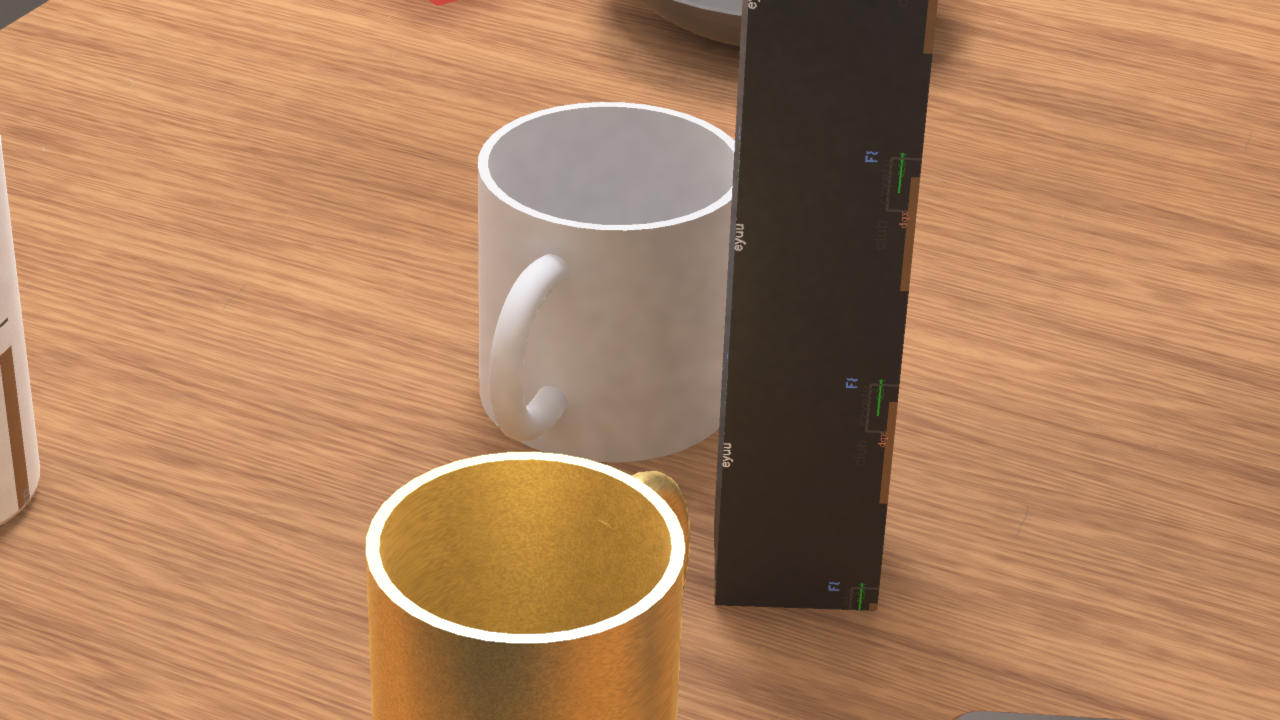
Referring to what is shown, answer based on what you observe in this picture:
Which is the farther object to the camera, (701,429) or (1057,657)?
(701,429)

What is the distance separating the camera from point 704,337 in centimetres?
77.8

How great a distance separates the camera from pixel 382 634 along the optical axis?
58.3 cm

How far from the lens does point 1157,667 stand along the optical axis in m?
0.711

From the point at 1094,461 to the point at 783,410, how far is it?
5.82 inches

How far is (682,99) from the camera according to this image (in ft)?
3.279

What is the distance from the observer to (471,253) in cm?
89.4

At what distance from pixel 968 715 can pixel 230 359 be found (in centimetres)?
28.5

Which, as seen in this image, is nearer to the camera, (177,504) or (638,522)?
(638,522)

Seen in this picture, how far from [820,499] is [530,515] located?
0.110 metres

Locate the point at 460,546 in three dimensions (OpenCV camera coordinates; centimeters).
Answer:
(-4.4, 4.6, 62.9)

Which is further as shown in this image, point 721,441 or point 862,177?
point 721,441

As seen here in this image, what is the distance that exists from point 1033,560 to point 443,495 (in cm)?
21.3

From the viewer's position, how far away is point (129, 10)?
105.4 cm

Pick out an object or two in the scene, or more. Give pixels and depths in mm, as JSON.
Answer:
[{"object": "mug", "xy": [604, 285], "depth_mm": 754}]

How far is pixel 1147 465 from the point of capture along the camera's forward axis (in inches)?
31.30

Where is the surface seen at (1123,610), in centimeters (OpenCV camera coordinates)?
(13.9, 7.2, 73.3)

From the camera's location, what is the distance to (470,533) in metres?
0.628
